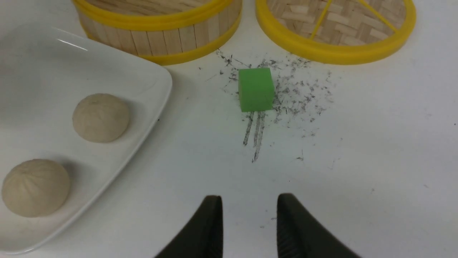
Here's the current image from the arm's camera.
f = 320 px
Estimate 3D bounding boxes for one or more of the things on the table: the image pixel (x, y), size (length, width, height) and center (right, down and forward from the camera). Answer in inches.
green block: [256, 87]; [1.4, 1.3, 1.4]; [1.1, -1.6, 14.1] in

